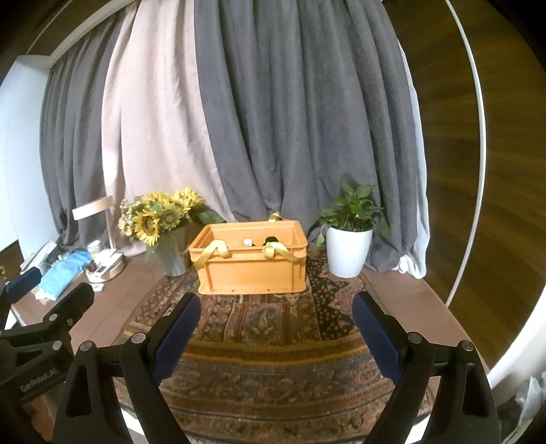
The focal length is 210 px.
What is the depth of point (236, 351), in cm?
37.2
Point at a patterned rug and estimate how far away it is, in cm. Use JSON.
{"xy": [270, 342], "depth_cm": 39.8}
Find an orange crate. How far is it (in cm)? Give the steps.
Position in the image: (253, 272)
Edge pixels: (192, 261), (306, 255)
Size in pixels = √((306 - 192)² + (261 - 255)²) = 114 px
Real size ≈ 28.2 cm
Depth = focal length × real size / size in pixels = 210 × 28.2 / 114 = 51.9 cm
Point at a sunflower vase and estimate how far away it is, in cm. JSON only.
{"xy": [171, 254], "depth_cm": 59.5}
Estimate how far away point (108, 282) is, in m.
0.573
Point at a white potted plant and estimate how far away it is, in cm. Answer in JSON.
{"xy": [348, 251], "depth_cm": 56.3}
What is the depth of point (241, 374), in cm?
32.2
